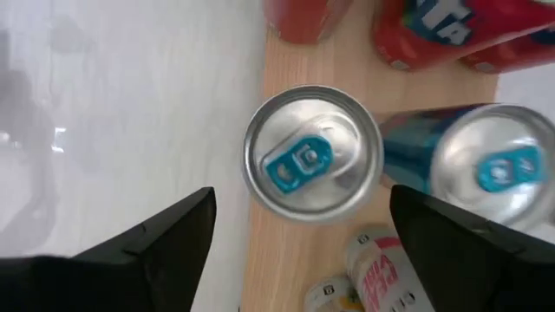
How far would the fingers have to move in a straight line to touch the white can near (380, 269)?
106mm

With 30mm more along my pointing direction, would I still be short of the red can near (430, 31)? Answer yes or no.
Yes

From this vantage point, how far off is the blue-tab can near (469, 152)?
103mm

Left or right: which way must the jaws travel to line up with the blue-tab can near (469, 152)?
Right

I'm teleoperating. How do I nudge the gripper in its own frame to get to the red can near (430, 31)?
Right by 74mm, up by 66mm, forward by 70mm

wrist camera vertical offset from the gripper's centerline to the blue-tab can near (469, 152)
Up by 21mm

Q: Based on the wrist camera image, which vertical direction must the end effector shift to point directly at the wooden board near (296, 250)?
Down

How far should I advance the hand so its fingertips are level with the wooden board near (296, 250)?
103mm

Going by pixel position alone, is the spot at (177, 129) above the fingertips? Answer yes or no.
Yes

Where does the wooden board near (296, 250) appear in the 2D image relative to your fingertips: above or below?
Below

